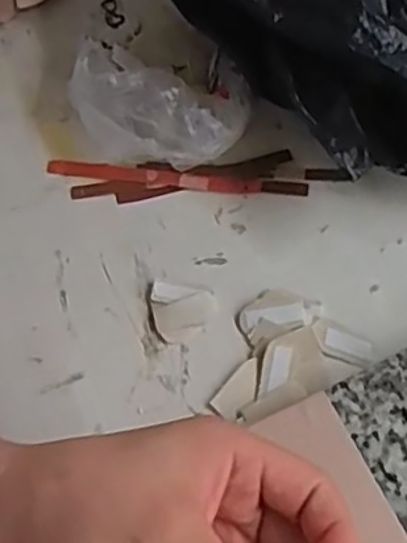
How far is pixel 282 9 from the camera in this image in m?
0.40

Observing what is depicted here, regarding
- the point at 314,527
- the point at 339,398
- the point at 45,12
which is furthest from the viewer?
the point at 45,12

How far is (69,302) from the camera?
468mm

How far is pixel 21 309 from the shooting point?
46.5cm

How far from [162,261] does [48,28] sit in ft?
0.79

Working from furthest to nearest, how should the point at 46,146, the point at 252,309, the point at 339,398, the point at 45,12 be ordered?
the point at 45,12 > the point at 46,146 > the point at 252,309 > the point at 339,398

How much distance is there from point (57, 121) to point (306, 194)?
194 mm

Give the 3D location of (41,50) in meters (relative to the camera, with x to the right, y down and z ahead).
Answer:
(-0.128, -0.174, 0.581)

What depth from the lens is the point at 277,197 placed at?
0.49m

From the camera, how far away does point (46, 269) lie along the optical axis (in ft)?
1.57

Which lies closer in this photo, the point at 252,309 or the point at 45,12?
the point at 252,309

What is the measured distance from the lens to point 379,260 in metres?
0.46

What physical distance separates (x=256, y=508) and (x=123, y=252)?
23.2 cm

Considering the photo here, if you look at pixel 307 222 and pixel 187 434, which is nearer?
pixel 187 434

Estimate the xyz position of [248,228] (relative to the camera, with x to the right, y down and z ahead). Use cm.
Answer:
(2.9, -2.8, 48.4)

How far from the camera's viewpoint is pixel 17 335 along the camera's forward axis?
1.499 feet

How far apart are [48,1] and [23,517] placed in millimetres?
447

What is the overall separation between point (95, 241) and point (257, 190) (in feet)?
0.36

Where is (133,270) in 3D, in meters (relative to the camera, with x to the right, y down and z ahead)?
(-0.043, -0.002, 0.474)

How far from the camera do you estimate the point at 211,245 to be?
480 mm

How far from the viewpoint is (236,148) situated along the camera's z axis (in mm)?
516

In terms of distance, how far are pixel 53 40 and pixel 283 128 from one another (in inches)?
8.19

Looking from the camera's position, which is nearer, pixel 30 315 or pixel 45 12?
pixel 30 315
